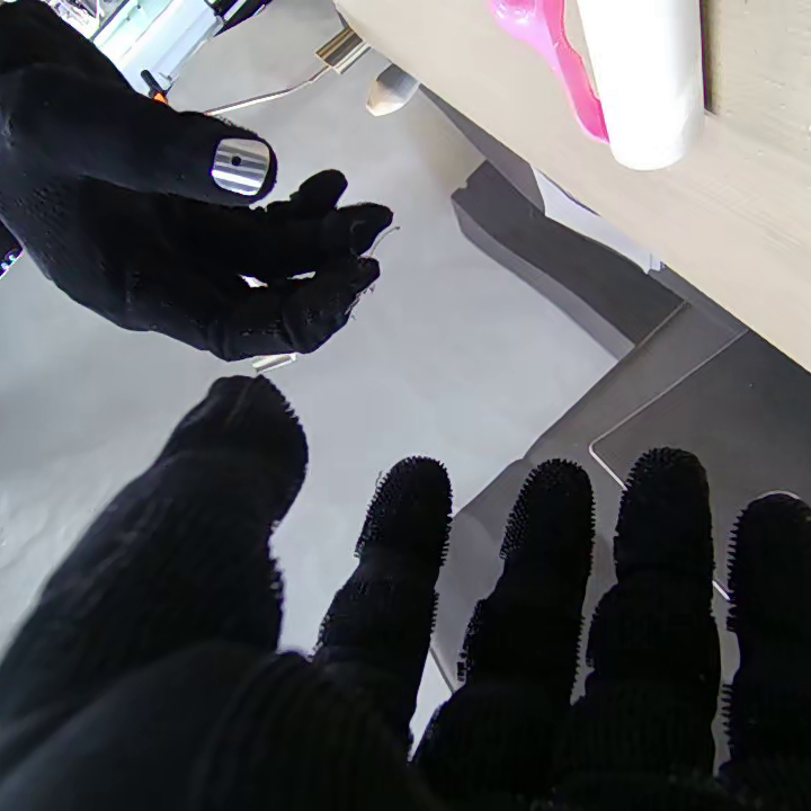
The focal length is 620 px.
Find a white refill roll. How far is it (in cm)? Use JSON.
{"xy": [641, 35], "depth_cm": 22.9}
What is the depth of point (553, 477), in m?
0.135
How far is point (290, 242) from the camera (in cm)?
25.2
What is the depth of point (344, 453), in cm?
66.1
